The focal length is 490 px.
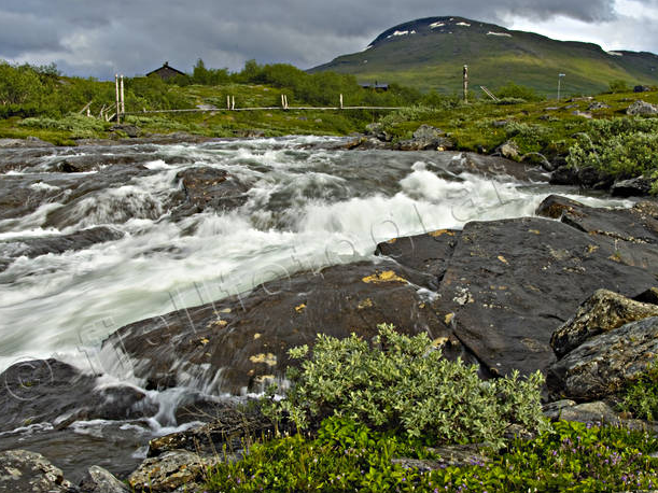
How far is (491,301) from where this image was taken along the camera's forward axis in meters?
9.78

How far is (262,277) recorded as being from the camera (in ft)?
39.9

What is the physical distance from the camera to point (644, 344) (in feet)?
19.9

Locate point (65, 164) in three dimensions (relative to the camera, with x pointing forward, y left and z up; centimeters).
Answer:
(2554, 1319, 413)

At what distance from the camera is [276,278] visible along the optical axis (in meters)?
11.6

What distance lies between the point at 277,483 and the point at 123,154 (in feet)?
88.6

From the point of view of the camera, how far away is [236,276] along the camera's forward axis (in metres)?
12.7

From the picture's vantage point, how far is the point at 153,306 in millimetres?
11533

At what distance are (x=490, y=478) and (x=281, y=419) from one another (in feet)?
9.16

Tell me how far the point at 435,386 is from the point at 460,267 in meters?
6.16

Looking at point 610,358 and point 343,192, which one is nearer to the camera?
point 610,358

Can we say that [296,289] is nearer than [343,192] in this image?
Yes

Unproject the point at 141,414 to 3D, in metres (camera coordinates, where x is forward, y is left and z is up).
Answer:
(7.81, 2.89, -2.61)

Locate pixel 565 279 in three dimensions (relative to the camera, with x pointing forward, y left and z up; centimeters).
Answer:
(1050, -518, -72)

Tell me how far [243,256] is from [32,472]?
9708mm

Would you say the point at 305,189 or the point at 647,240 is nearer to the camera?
the point at 647,240

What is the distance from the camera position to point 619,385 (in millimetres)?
5738

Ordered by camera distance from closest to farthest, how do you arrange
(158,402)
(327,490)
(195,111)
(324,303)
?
(327,490) → (158,402) → (324,303) → (195,111)

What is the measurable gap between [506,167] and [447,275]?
15.4 meters

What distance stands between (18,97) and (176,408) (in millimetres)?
78799

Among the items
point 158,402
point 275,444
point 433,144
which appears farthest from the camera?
point 433,144

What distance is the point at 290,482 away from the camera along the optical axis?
4648mm

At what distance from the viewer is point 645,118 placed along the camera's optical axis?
25.4 m
